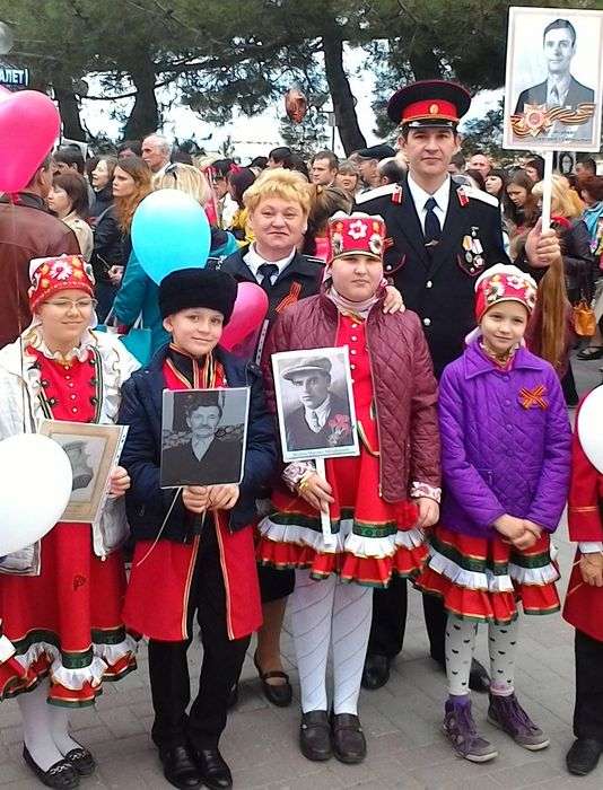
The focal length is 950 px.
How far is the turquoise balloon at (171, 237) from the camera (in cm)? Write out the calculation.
Edge pixels: (159, 190), (158, 285)
Physical size across the line of sight ≈ 36.1 cm
Size in the image = √((159 − 158)² + (285 − 190)²) = 95 px
Depth = focal length × physical size ÷ size in the image = 950 × 36.1 ÷ 95 = 361.0 cm
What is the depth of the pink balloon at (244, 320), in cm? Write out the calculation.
Edge pixels: (256, 284), (234, 351)
Physical size across the line of sight ≈ 25.7 cm
Size in the image = √((256 − 234)² + (351 − 284)²) = 71 px
Depth = focal length × physical size ÷ size in the image = 950 × 25.7 ÷ 71 = 343.9 cm
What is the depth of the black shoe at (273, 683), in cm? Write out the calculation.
Edge pixels: (255, 653), (272, 704)
Physical size across the line of sight ≈ 21.4 cm
Size in the image = √((272 − 255)² + (704 − 653)²) = 54 px
Depth = focal length × physical size ÷ size in the image = 950 × 21.4 ÷ 54 = 376.5 cm
